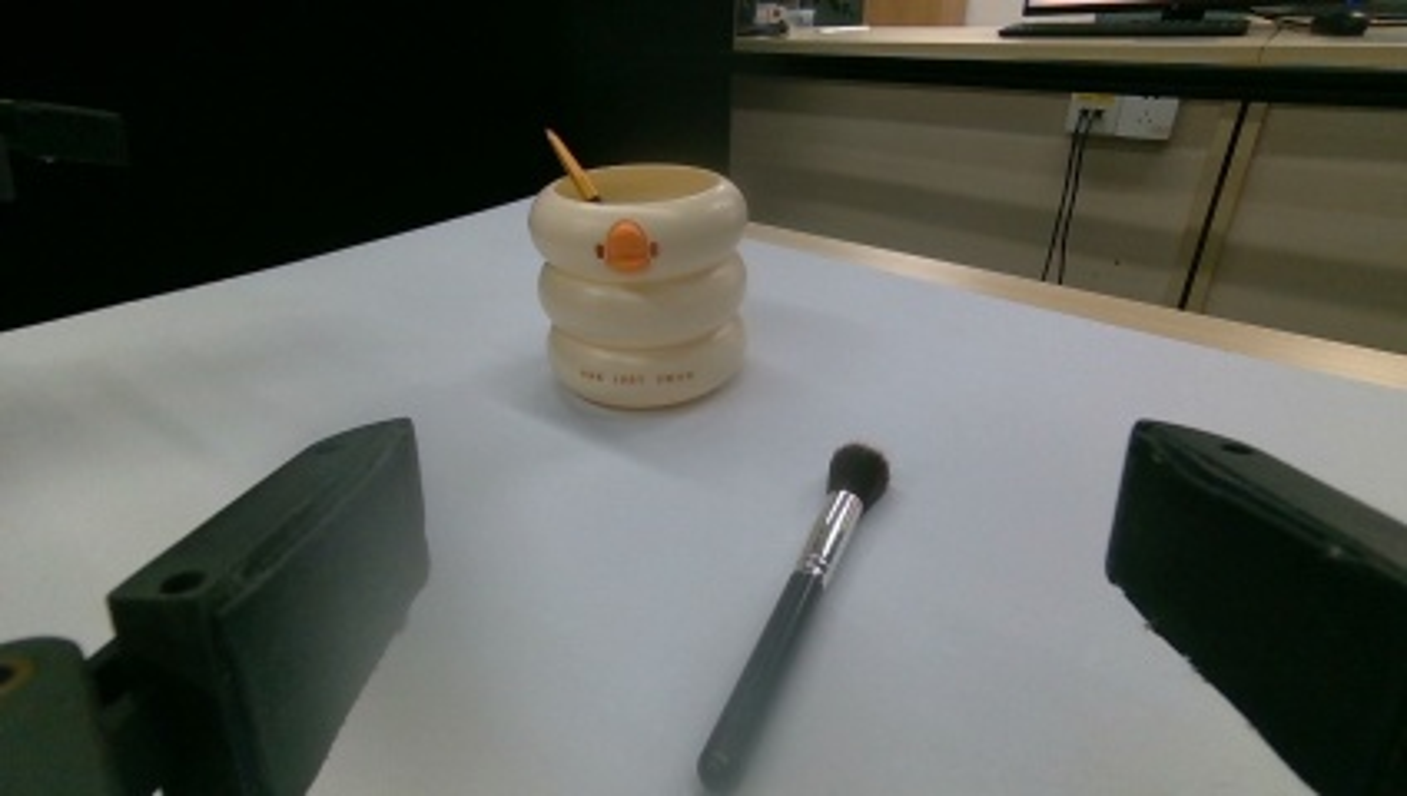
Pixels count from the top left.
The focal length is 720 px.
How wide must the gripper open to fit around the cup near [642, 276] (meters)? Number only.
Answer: 0.097
